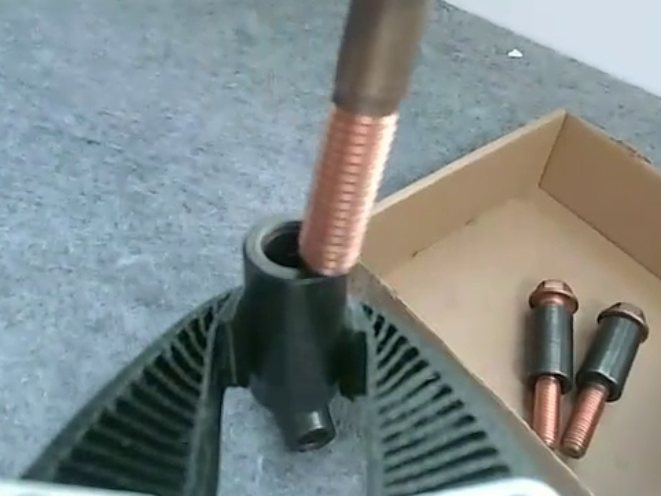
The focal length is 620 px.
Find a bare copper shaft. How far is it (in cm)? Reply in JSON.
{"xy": [581, 426], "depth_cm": 23.6}
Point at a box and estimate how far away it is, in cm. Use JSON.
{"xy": [557, 199], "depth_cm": 34.0}
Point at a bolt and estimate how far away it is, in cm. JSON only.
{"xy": [603, 375], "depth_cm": 24.6}
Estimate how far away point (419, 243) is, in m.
0.30
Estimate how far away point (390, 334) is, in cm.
11.3
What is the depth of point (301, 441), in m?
0.22
